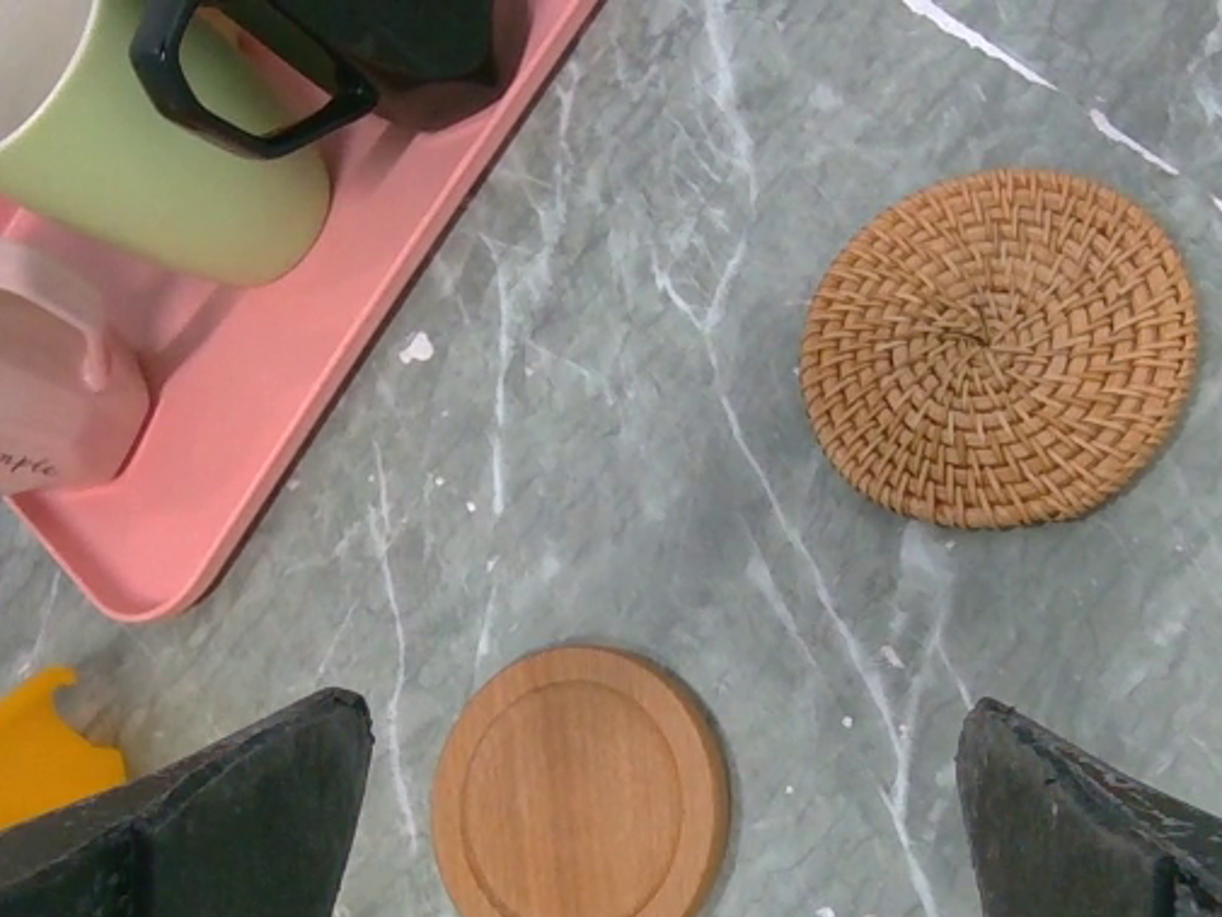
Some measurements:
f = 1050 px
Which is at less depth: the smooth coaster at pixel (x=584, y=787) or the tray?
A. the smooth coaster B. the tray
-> A. the smooth coaster
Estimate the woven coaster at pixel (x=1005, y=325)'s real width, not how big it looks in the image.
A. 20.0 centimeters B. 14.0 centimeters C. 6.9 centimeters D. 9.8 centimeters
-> D. 9.8 centimeters
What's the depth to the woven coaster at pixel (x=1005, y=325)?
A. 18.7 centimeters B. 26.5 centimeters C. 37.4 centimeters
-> B. 26.5 centimeters
